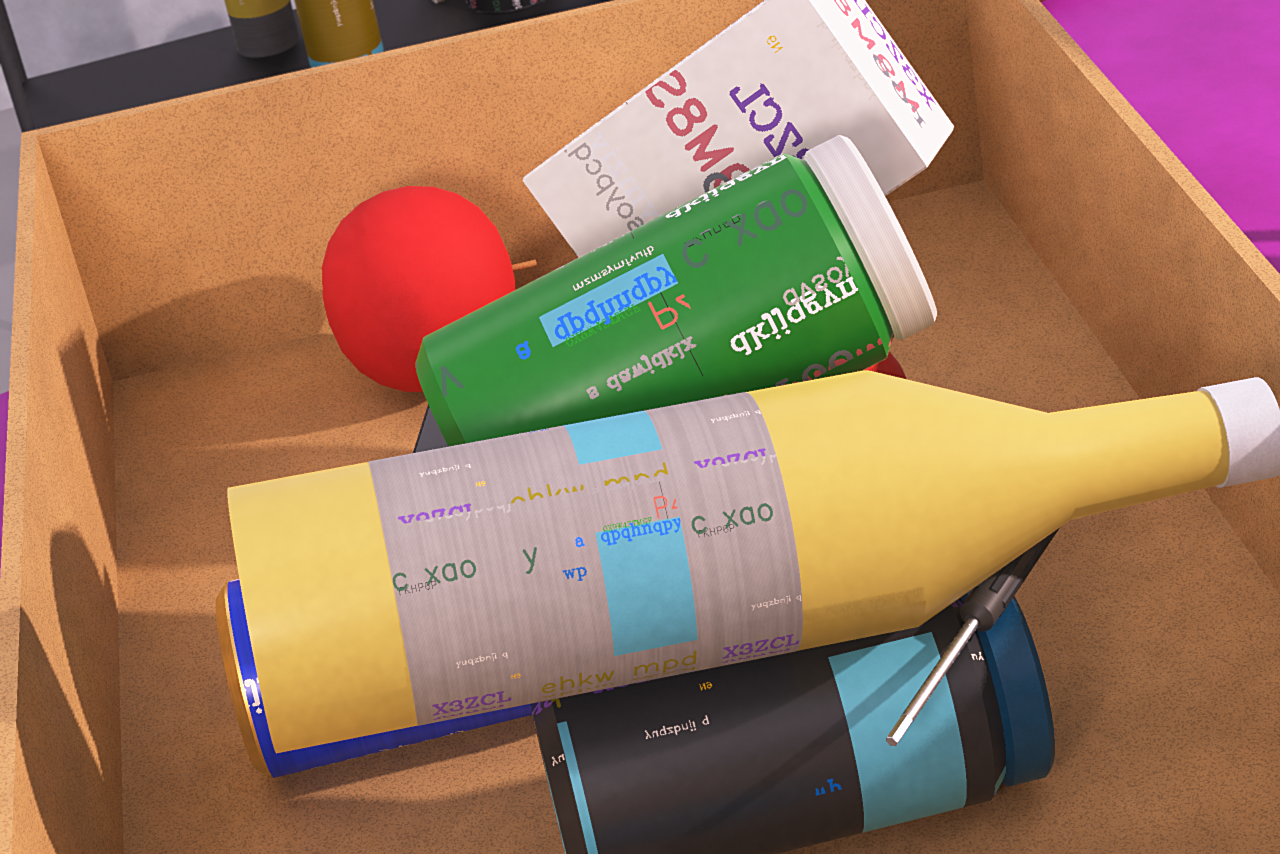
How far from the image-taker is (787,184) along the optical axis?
793 mm

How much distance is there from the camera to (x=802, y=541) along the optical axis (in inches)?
28.26

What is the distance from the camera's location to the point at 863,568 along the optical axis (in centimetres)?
72.3

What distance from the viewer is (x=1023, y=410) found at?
75.6 cm

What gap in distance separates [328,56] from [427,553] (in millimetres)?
1718

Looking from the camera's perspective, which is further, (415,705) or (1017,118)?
(1017,118)

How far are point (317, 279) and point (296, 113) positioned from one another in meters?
0.08

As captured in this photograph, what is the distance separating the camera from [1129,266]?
95.0cm

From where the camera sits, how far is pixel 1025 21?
101.4 centimetres

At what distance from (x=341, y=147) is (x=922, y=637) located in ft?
1.37

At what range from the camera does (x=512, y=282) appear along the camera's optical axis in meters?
1.05

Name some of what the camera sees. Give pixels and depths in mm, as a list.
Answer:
- bottle (682,538): 714 mm

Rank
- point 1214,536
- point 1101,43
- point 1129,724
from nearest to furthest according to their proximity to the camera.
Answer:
point 1129,724 < point 1214,536 < point 1101,43

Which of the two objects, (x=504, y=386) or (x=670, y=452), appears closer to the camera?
(x=670, y=452)

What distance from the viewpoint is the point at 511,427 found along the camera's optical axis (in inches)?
30.99

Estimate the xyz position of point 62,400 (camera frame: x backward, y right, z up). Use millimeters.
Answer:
(-952, -210, 10)

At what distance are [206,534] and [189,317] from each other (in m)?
0.14

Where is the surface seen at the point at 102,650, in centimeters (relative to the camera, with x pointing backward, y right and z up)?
(-90.5, -18.6, -7.7)
